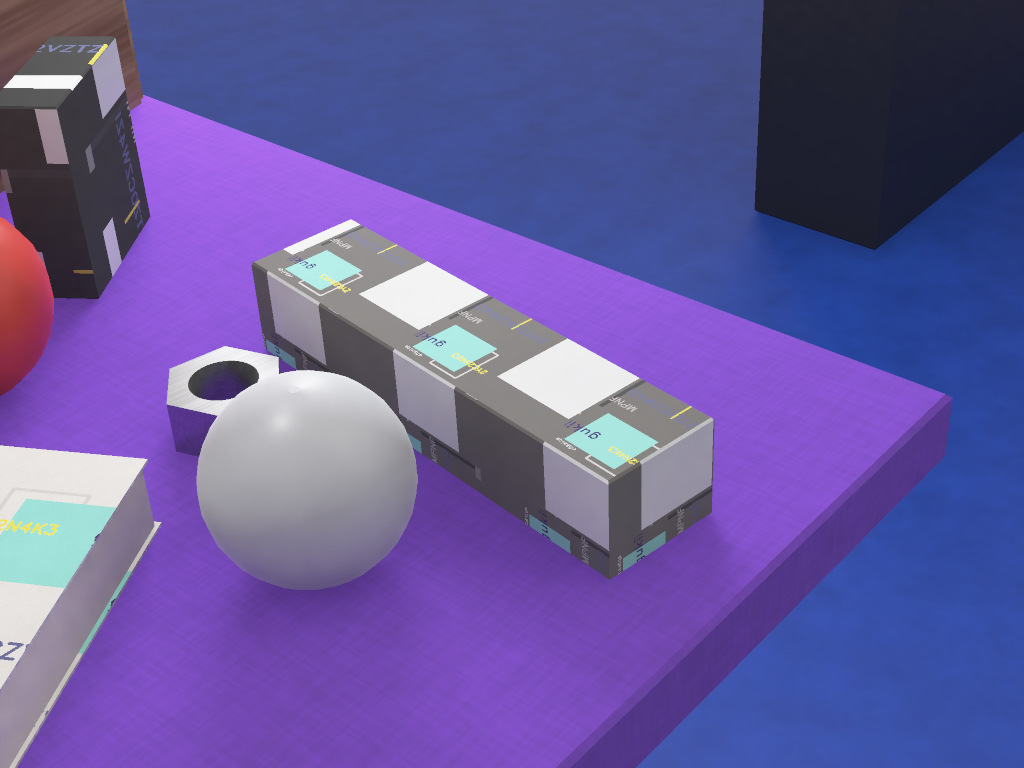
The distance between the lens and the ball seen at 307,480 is 458 mm.
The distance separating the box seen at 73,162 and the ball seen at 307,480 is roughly 227 mm.
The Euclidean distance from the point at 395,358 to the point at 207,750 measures 152 mm.
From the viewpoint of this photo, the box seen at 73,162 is 620 mm away.
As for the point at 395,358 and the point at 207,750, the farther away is the point at 395,358.
